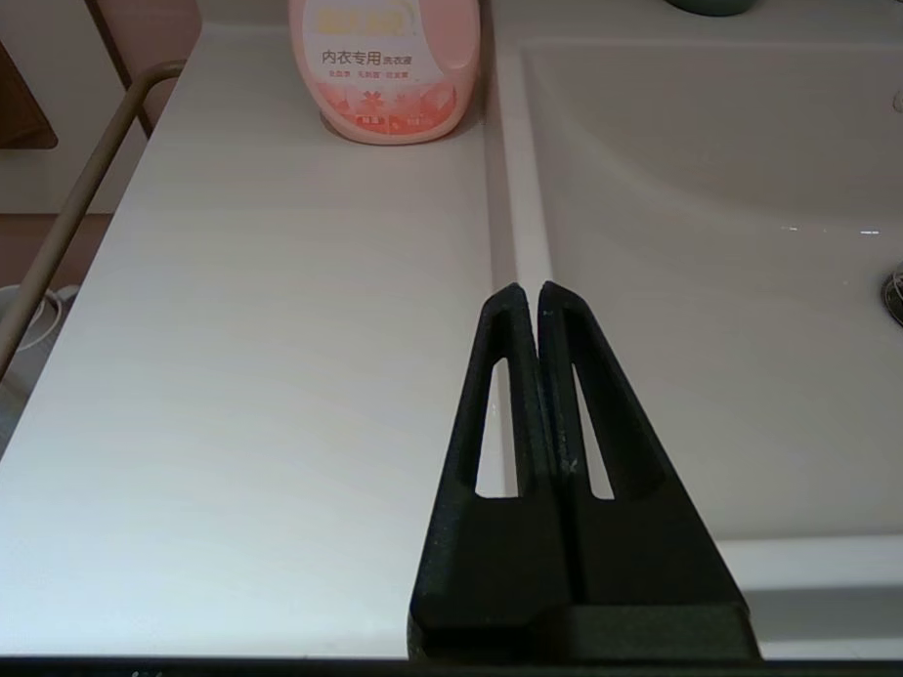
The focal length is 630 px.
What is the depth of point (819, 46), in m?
0.44
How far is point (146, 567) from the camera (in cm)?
27.7
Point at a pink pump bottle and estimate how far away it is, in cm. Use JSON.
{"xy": [385, 25], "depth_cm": 37.8}
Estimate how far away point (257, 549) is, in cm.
28.3
